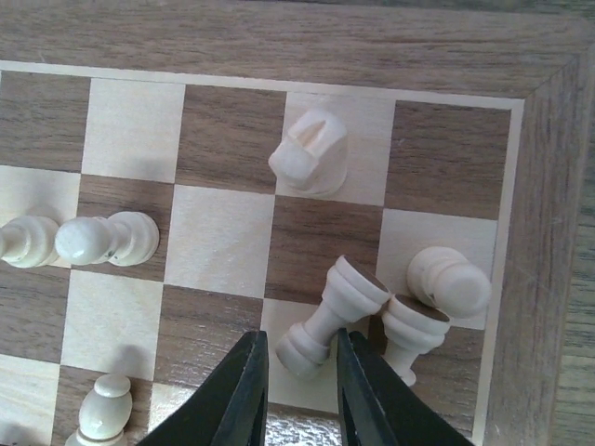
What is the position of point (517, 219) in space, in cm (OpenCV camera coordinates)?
(6.0, -0.1, 9.7)

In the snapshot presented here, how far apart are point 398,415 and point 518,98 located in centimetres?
8.8

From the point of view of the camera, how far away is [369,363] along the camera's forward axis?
0.073 metres

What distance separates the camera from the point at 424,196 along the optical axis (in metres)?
0.100

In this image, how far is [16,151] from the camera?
0.114m

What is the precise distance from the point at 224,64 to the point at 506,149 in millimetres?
83

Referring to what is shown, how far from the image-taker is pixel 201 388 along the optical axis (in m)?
0.065

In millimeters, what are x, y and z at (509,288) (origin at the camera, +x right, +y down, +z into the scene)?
(58, 18, 97)

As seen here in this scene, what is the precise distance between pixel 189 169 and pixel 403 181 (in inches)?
2.43

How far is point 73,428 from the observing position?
0.365ft

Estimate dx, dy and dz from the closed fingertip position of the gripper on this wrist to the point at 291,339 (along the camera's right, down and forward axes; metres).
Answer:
(-0.003, -0.004, 0.000)

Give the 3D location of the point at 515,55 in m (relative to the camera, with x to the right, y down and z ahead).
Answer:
(0.059, -0.045, 0.097)

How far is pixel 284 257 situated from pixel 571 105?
0.087m

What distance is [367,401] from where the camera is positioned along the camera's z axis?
0.215 feet

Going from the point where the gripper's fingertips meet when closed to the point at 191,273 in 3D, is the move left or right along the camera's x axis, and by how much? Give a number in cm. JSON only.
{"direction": "left", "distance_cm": 3.2}

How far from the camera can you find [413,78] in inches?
3.94

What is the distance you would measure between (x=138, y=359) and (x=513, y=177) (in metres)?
0.120

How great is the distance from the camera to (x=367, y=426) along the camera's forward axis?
2.64 inches

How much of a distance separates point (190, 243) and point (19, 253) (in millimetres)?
47

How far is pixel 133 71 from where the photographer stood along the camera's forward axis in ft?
0.359

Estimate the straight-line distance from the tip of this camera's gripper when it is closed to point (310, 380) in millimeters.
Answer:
14

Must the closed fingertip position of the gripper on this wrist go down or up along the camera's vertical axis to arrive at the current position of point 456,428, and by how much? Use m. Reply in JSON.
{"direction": "down", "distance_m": 0.022}
